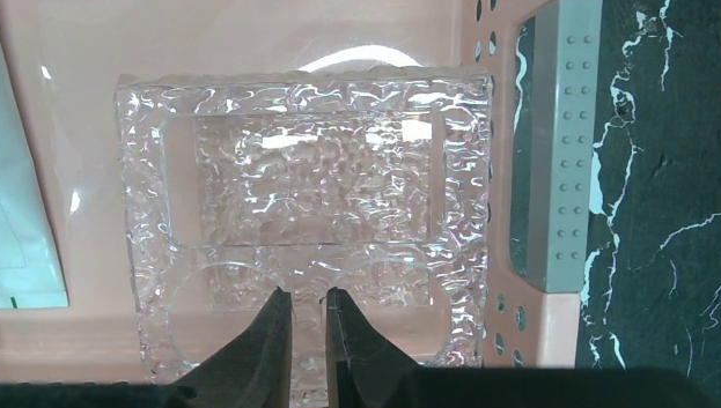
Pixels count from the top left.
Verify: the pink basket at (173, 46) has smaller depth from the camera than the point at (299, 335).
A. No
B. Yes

A.

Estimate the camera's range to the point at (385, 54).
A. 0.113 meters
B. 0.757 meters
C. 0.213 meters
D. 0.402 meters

C.

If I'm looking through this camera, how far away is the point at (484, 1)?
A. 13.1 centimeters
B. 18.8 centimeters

B.

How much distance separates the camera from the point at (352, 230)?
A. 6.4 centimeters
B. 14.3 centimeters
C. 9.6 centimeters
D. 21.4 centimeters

B.

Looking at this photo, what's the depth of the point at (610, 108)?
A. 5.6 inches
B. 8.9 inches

B.

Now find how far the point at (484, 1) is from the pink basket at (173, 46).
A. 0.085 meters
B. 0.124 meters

B.

